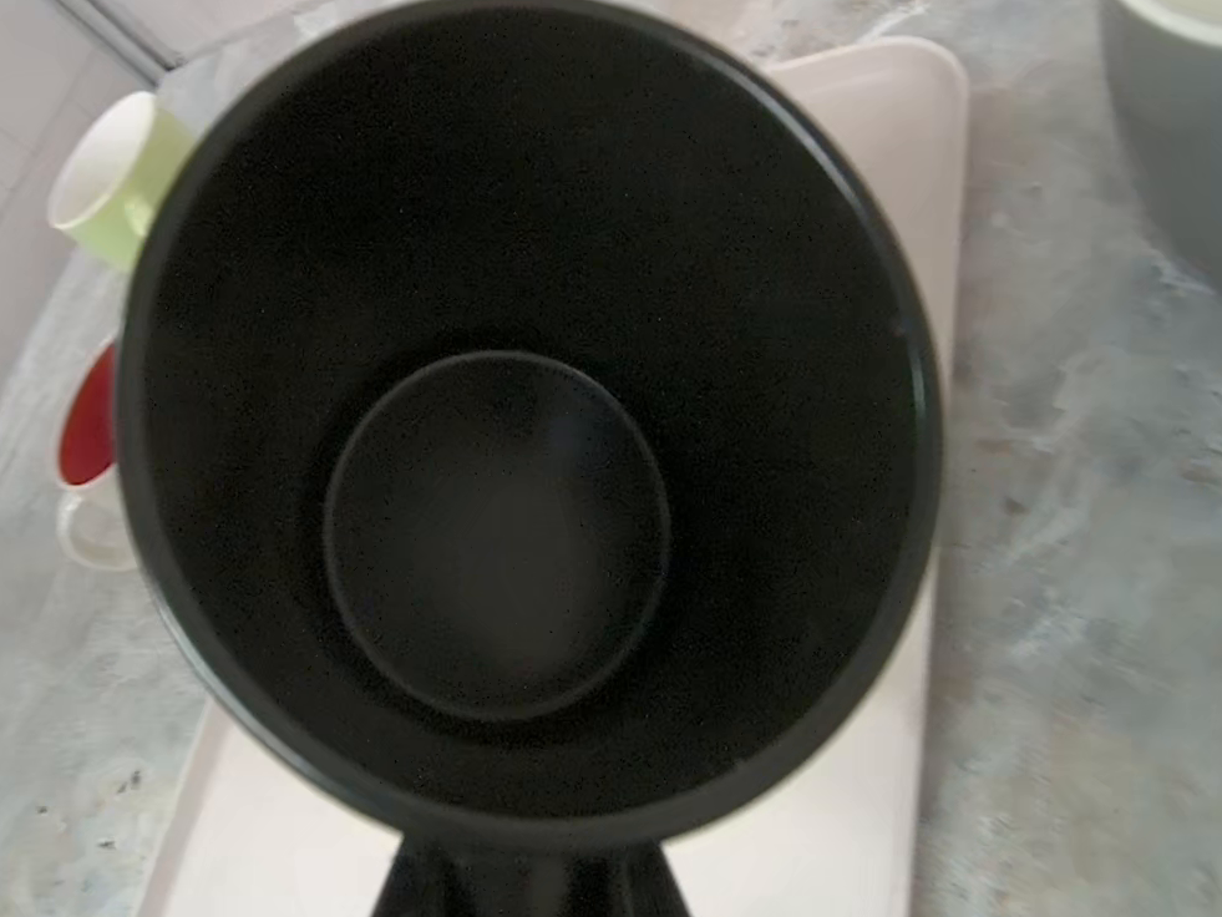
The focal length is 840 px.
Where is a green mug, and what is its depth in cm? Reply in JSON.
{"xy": [120, 168], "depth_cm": 43.4}
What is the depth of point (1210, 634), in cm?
19.6
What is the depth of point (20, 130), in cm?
74.4
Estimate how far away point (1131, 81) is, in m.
0.172
